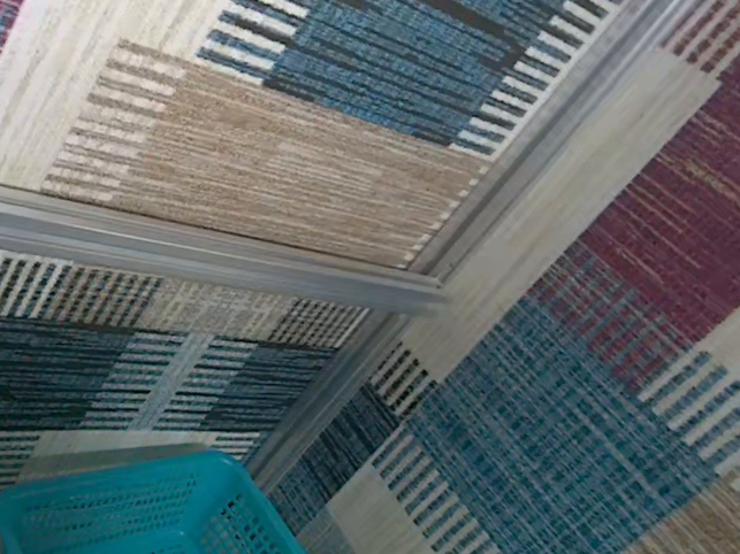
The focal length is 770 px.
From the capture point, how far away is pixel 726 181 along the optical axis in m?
0.828

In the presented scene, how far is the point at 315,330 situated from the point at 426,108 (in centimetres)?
27.7

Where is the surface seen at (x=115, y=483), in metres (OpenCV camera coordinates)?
(-0.264, 0.207, 0.786)

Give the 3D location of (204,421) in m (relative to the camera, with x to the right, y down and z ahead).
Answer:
(-0.197, 0.162, 0.925)

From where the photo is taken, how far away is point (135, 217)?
1.933 ft

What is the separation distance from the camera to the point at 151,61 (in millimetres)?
538

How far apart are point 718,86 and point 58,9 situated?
0.601 metres

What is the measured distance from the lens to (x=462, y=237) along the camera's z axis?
934 millimetres

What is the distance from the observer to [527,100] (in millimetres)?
866

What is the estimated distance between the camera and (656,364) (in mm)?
839

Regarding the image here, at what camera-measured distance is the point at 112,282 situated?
666 mm

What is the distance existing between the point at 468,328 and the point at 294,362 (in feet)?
0.625

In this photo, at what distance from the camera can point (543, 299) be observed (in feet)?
2.949

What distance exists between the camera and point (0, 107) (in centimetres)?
47.9

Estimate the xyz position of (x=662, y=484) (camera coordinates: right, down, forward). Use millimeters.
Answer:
(235, 175, 823)

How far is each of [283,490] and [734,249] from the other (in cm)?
54.3

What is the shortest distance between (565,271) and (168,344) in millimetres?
397
